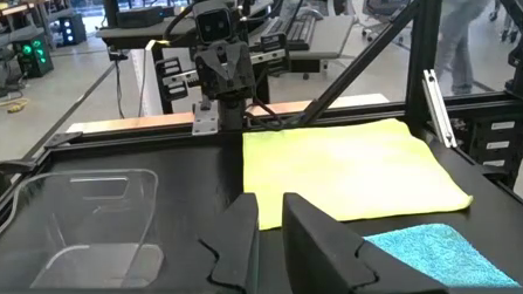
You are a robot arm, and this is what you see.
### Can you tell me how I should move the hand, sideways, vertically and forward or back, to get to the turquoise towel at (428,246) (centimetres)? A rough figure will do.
right by 21 centimetres, down by 20 centimetres and forward by 27 centimetres

